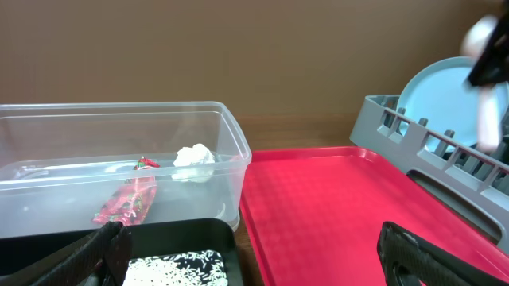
* **TCP to the red wrapper along tool axis:** 12.9 cm
* **the red wrapper side-to-side offset:** 12.9 cm left
